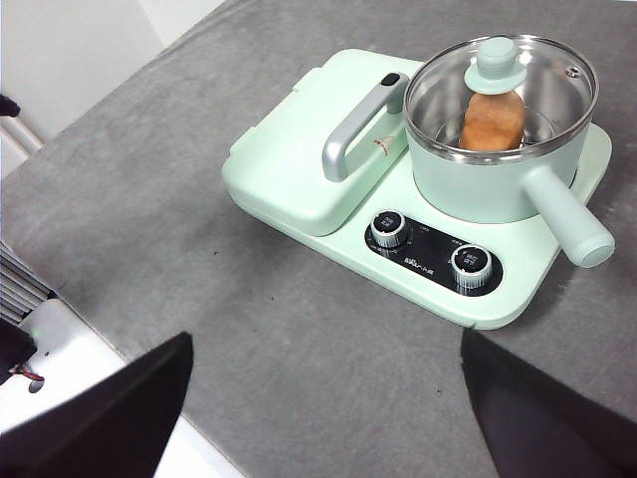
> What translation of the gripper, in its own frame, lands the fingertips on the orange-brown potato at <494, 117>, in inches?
You'd move 5.6 in to the right, 1.1 in up and 11.4 in forward.
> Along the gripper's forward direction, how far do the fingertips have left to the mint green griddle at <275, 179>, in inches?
Around 14.3 in to go.
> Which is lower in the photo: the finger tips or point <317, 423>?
Point <317, 423> is lower in the photo.
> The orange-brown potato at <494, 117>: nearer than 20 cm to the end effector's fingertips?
nope
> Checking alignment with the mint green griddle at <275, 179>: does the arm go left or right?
Left, as far as I can tell.
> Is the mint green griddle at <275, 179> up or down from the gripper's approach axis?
To aim directly at the mint green griddle at <275, 179>, the end effector must shift, in its own frame, down.
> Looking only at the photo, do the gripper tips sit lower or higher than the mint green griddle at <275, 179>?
In the photo, the gripper tips appear lower than the mint green griddle at <275, 179>.
